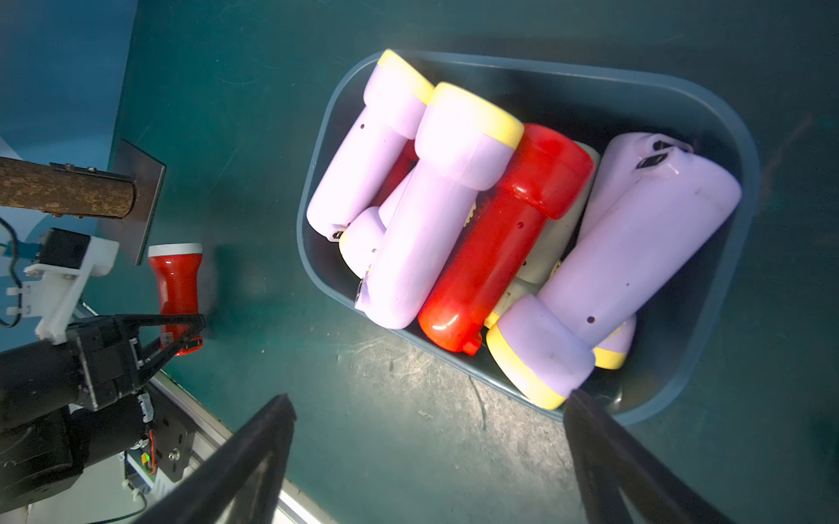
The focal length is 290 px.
sideways move to the pale flashlight located at column 556, row 239 (cm; positive means right) = +8
sideways move to the red flashlight located at column 503, row 244 (cm; use signs: + is right) = +4
sideways move to the white-headed flashlight located at column 175, row 290 (cm; count right as positive) = -28
sideways move to the bin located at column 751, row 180 (cm; positive means right) = +14
Image vertical correction to aim the gripper at the red flashlight located at column 503, row 244 = up
